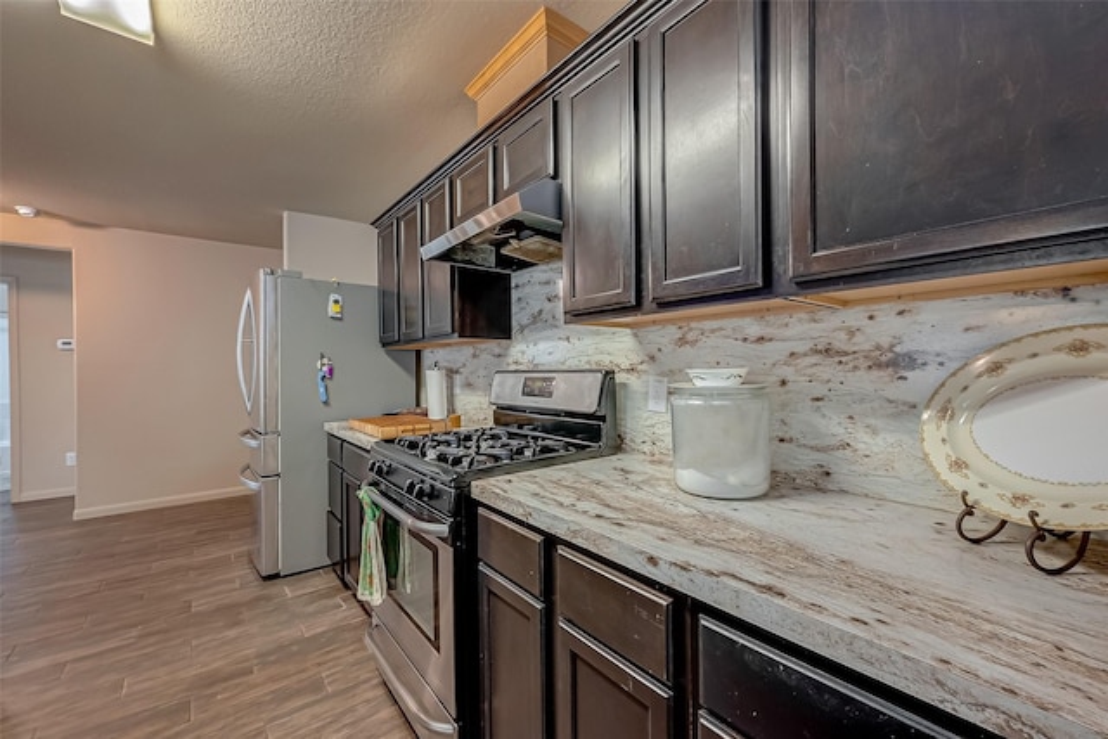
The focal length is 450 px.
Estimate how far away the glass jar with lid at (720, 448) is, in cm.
109.9
